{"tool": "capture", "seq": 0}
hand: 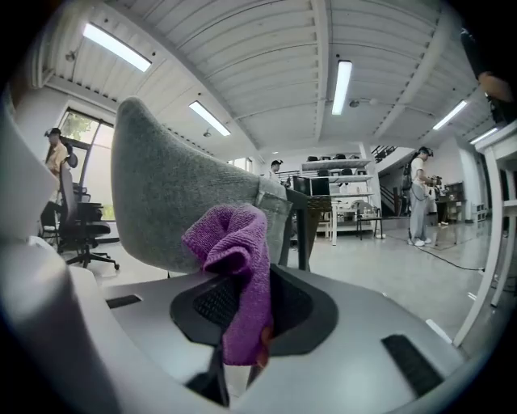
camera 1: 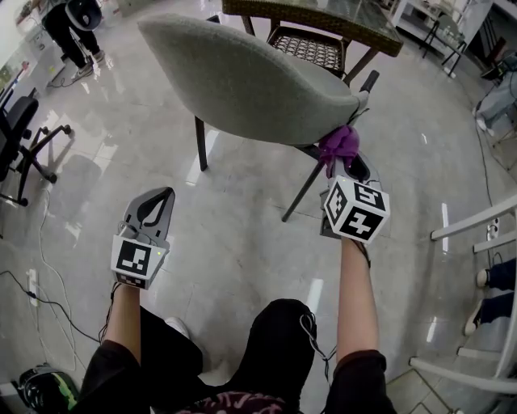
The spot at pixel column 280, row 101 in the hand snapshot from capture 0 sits 7 feet from the camera.
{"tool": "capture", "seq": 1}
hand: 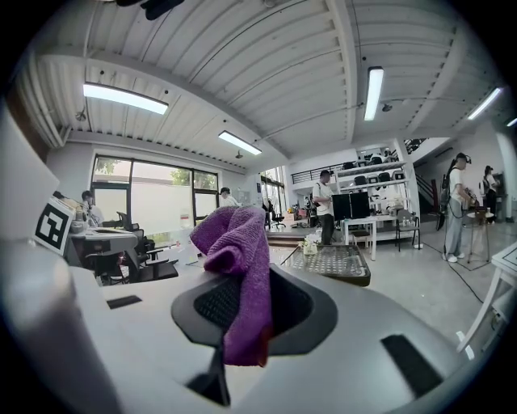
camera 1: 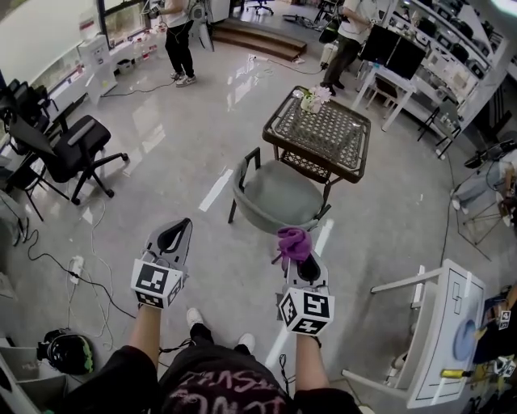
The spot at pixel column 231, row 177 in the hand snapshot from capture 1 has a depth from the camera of 15 feet.
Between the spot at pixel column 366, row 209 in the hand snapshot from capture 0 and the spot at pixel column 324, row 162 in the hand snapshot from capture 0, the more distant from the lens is the spot at pixel column 324, row 162 in the hand snapshot from capture 0.
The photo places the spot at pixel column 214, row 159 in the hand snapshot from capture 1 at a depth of 12 feet.
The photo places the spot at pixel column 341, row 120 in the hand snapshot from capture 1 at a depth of 7 feet.
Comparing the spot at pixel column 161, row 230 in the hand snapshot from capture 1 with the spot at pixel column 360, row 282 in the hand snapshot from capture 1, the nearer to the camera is the spot at pixel column 360, row 282 in the hand snapshot from capture 1.
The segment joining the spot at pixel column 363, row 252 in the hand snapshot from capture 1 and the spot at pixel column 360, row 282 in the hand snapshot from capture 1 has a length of 8 feet.
